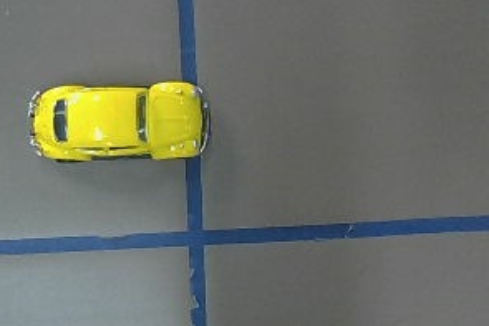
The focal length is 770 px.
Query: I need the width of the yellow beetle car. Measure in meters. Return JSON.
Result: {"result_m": 0.043}
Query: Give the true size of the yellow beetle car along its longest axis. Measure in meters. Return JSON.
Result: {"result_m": 0.111}
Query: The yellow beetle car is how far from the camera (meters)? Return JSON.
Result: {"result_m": 0.470}
